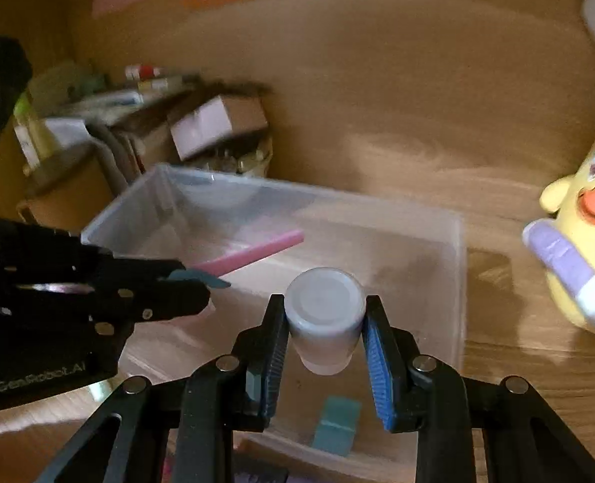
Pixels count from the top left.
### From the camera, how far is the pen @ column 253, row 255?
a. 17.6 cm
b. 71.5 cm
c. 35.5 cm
a

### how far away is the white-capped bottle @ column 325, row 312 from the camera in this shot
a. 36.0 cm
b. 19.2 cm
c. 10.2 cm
c

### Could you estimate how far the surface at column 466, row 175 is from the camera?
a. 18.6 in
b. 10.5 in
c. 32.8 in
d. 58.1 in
b

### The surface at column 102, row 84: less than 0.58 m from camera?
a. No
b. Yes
b

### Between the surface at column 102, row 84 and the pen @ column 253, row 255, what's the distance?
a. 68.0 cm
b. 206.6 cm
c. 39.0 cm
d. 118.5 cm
c

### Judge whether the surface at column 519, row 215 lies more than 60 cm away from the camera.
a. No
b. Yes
a

